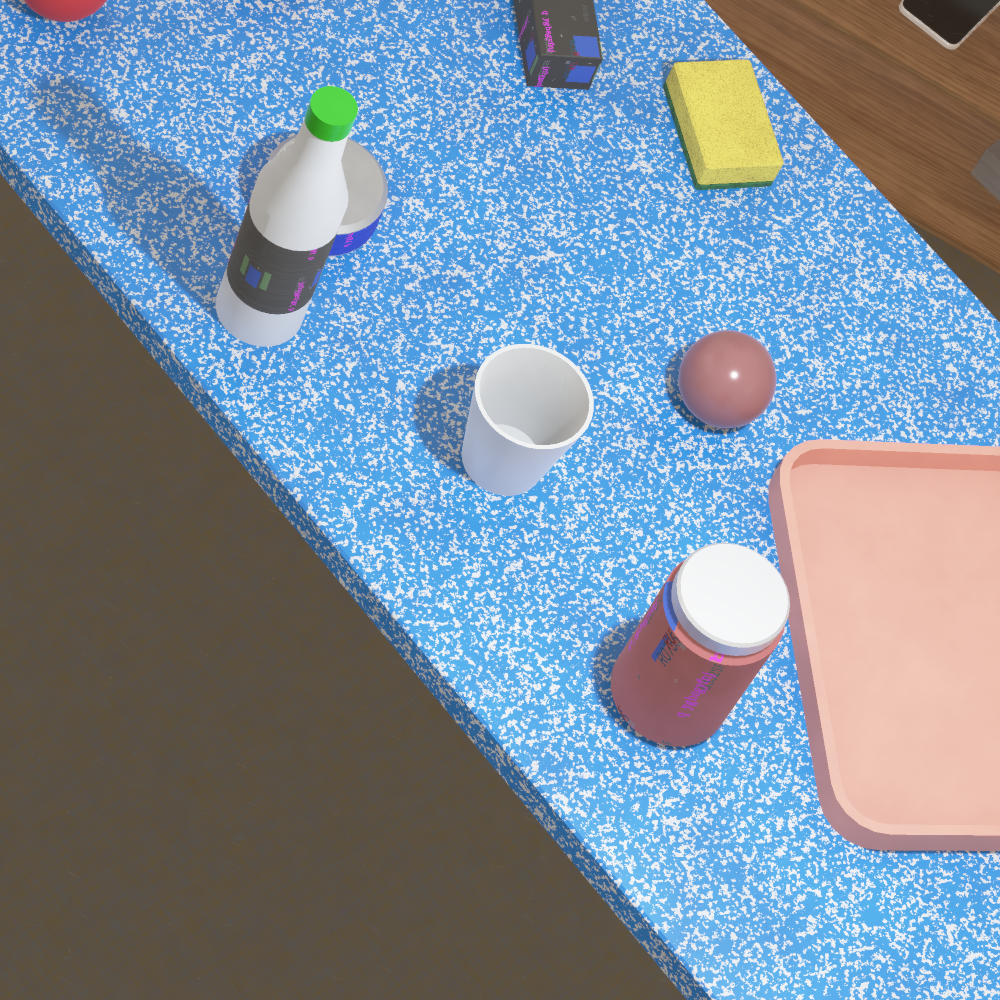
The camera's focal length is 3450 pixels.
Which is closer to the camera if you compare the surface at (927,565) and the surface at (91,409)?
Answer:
Going with the surface at (927,565).
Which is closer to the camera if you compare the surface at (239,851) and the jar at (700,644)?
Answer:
Going with the jar at (700,644).
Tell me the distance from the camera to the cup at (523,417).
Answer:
It's about 231 cm away.
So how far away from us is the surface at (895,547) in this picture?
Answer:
235 cm, roughly.
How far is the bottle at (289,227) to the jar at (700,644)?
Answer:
Best guess: 37 cm.
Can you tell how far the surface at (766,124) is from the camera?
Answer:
Approximately 247 cm.
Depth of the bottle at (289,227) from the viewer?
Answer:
218 cm from the camera.
